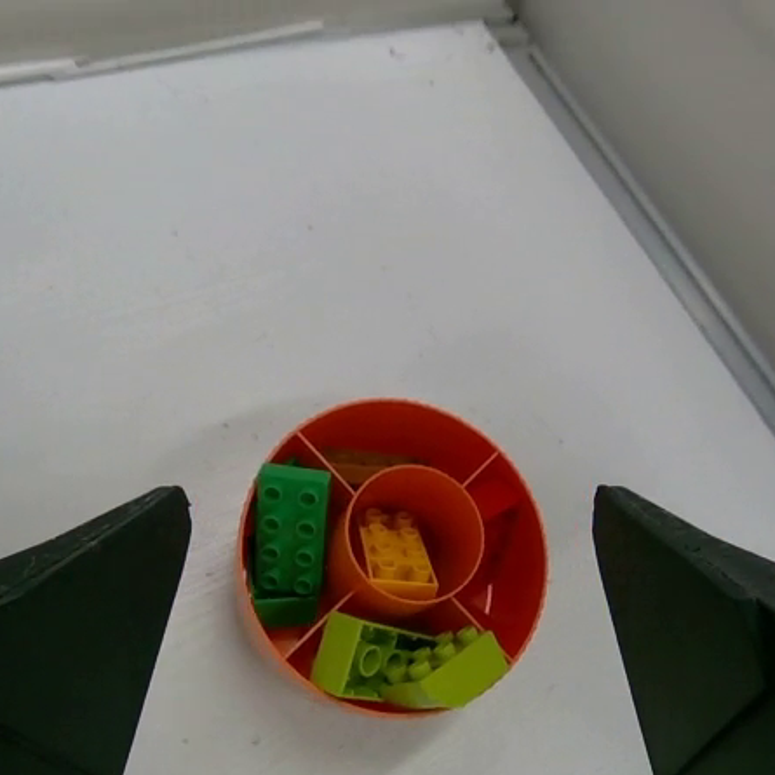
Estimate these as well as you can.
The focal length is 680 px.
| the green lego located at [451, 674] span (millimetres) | 50 |
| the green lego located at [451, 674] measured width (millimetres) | 28 |
